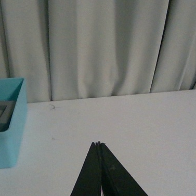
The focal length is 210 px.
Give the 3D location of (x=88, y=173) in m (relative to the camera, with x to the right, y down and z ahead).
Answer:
(-0.004, 0.028, 0.076)

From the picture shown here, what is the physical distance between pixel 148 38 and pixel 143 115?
0.707 ft

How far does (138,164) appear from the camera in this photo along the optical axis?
0.454m

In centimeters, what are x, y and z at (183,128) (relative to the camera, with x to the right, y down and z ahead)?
(22.3, 8.0, 57.3)

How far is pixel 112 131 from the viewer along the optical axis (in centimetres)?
54.5

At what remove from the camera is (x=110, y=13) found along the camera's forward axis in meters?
0.547

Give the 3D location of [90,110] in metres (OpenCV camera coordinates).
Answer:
(-0.024, 0.036, 0.626)

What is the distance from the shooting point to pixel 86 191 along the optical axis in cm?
6.7

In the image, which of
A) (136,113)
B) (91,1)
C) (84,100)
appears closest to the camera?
(91,1)

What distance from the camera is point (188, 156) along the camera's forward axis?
0.485 m

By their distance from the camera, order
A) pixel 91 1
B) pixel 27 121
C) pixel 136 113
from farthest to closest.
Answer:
1. pixel 136 113
2. pixel 27 121
3. pixel 91 1

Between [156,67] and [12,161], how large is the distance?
0.498 metres

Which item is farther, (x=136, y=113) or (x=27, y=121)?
(x=136, y=113)

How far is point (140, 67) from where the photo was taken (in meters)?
0.652

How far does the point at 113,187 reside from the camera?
2.82 inches

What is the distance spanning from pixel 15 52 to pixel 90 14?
21.8 cm

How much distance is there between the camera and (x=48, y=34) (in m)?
0.546

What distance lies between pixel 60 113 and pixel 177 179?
0.337 metres

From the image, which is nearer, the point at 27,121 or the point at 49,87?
the point at 27,121

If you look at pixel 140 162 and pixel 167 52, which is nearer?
pixel 140 162

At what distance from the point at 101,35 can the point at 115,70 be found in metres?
0.122

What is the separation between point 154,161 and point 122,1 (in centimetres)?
39.8

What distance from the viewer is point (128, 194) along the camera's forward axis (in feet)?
0.221
